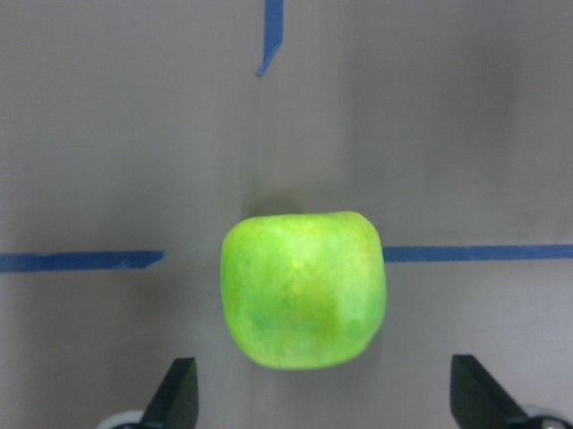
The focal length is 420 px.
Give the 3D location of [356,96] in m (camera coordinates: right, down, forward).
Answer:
(0.034, -0.060, 0.207)

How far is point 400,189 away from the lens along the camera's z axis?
0.218m

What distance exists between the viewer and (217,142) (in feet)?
0.650

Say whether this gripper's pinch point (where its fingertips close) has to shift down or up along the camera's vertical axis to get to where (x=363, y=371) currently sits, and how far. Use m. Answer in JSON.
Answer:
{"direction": "down", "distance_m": 0.027}

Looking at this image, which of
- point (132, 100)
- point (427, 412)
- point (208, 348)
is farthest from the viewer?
point (427, 412)

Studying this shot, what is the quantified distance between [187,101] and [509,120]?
0.169 metres

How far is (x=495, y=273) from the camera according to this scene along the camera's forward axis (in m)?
0.235

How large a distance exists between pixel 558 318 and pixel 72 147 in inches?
11.05

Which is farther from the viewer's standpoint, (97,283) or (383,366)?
(383,366)

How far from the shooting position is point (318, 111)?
0.672 ft

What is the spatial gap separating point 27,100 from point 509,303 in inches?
10.56

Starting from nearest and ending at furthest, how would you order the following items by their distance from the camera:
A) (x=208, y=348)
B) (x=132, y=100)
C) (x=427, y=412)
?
(x=132, y=100) < (x=208, y=348) < (x=427, y=412)

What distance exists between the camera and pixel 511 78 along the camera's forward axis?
8.69 inches

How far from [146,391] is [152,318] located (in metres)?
0.038

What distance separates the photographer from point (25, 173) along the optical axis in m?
0.185

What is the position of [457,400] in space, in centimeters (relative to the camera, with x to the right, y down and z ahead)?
(5.7, 6.2, 13.9)

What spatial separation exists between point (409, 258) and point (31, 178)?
0.619ft

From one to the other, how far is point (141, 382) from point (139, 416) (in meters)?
0.018

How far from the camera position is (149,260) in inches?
7.86

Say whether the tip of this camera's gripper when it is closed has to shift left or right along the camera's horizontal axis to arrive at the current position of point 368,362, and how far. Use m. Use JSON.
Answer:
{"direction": "right", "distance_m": 0.031}

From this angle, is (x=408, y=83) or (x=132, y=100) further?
(x=408, y=83)

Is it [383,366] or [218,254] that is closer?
[218,254]

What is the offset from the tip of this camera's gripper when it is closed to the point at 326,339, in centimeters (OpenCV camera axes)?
(0.5, -0.1, 2.9)

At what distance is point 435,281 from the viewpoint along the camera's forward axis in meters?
0.228

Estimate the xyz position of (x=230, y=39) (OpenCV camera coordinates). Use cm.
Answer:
(-2.7, -8.2, 19.3)

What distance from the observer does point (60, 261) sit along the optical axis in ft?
0.632

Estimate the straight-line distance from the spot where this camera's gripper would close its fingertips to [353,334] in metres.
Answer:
0.039
